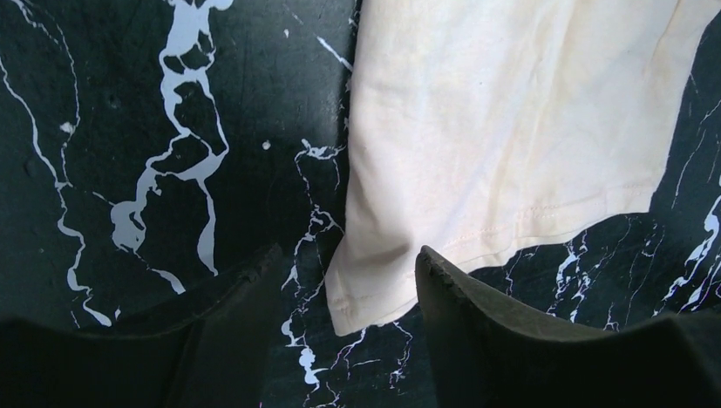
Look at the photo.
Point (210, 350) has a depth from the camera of 7.6 centimeters.
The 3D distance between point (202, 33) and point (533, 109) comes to 13.8 centimeters.
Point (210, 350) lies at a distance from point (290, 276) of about 9.4 centimeters.
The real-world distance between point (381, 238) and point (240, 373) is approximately 7.9 centimeters.
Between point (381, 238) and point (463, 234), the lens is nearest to point (381, 238).
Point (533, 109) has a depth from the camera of 17.0 centimeters.
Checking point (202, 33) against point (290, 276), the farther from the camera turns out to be point (290, 276).
